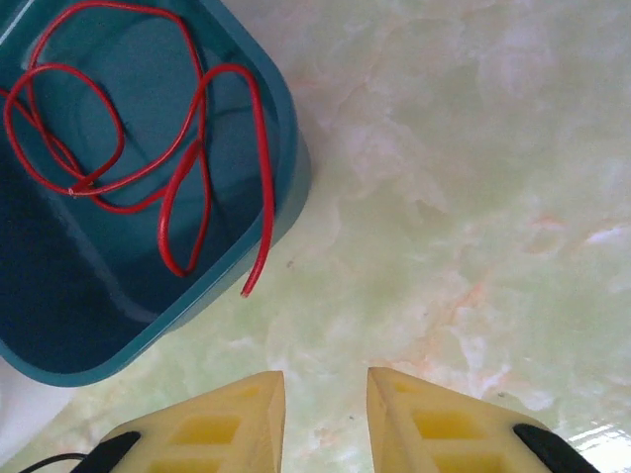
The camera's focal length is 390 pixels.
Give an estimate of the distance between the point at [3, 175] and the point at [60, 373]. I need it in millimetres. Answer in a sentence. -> The segment joining the point at [3, 175] and the point at [60, 373] has a length of 139 millimetres.
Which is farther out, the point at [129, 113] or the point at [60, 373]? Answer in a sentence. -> Measured from the camera, the farther of the point at [129, 113] and the point at [60, 373] is the point at [129, 113].
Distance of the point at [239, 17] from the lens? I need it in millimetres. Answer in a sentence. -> The photo places the point at [239, 17] at a depth of 210 millimetres.
